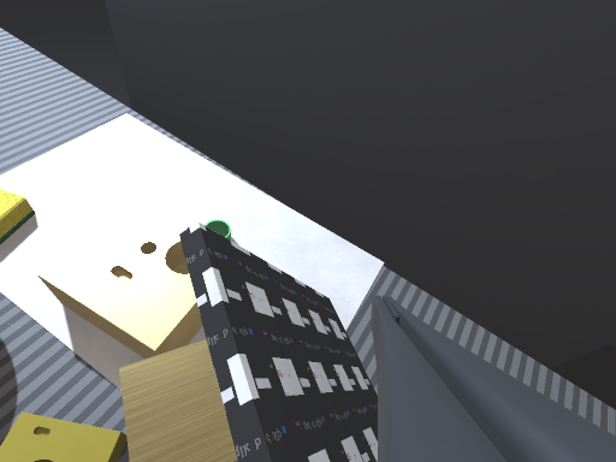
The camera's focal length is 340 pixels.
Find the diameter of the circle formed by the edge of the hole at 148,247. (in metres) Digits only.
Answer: 0.016
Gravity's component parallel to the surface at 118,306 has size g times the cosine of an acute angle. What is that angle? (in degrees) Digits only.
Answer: 90
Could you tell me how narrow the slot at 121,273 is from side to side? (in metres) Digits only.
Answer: 0.010
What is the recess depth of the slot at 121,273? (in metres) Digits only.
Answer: 0.008
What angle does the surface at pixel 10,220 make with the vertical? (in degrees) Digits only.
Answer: 0
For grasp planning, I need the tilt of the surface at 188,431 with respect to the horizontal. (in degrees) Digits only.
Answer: 0
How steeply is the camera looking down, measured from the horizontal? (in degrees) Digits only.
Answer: 50
